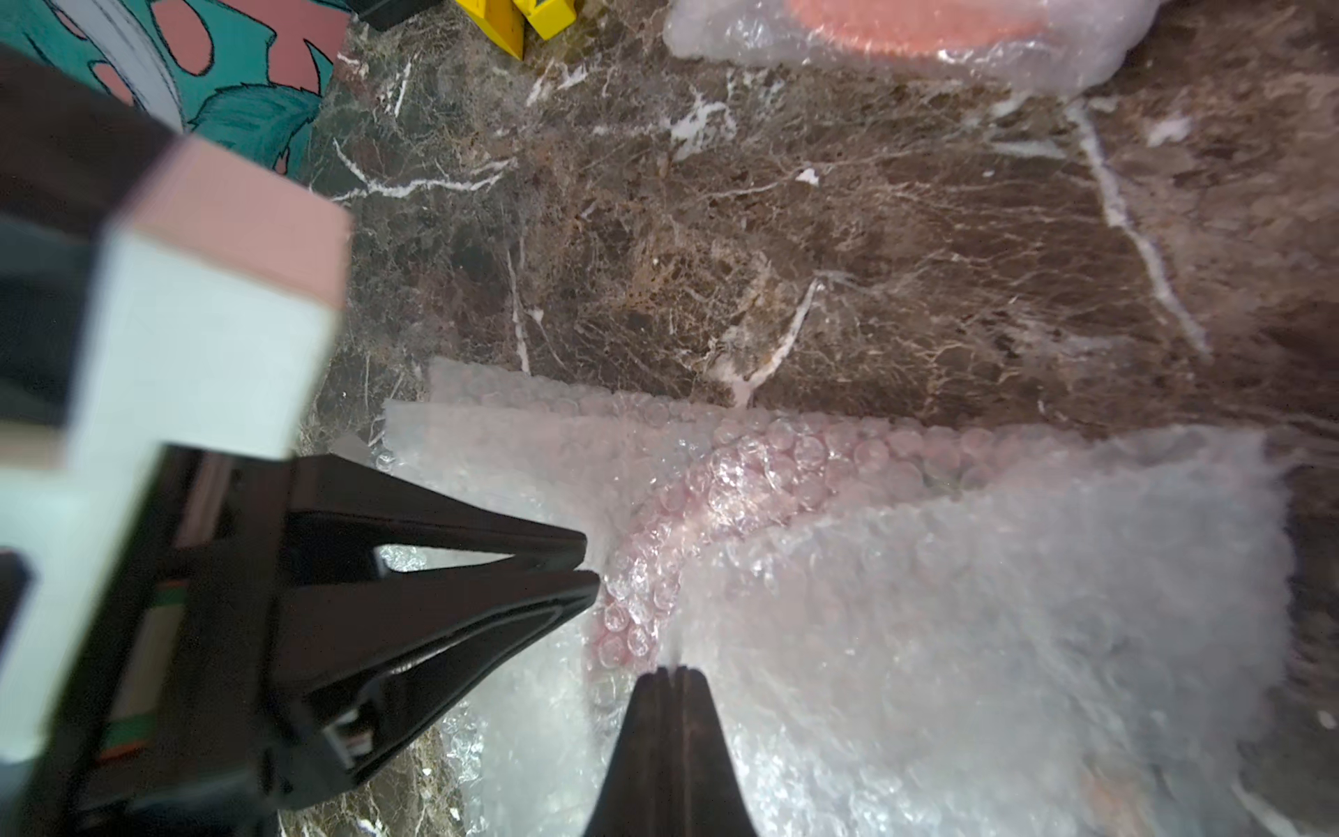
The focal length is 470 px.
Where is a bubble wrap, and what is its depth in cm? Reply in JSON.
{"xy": [1043, 44], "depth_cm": 12.9}
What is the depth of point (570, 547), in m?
0.148
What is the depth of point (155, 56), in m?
0.376
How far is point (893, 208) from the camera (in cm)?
16.6
